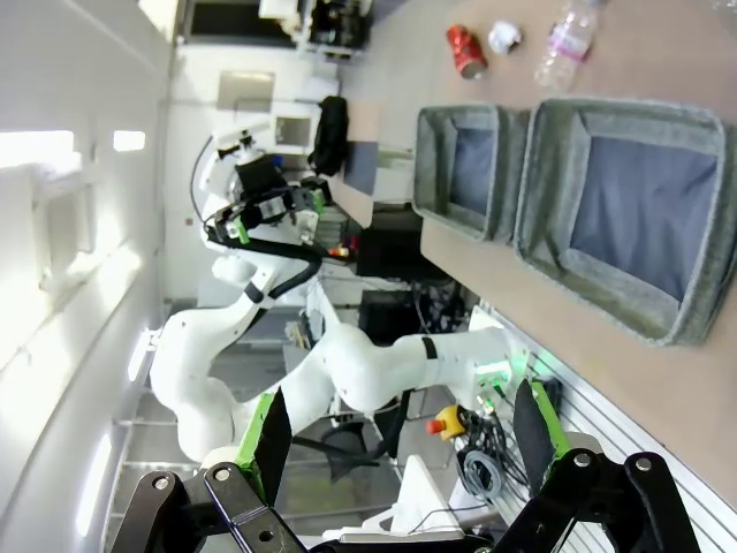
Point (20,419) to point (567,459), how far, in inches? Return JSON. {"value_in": 100.5}
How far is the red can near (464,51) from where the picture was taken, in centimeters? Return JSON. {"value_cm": 71.3}
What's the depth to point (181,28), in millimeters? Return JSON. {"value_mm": 4841}
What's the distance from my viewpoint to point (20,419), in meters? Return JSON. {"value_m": 1.637}
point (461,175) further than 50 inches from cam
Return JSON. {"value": false}
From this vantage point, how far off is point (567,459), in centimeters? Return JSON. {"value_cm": 9.7}
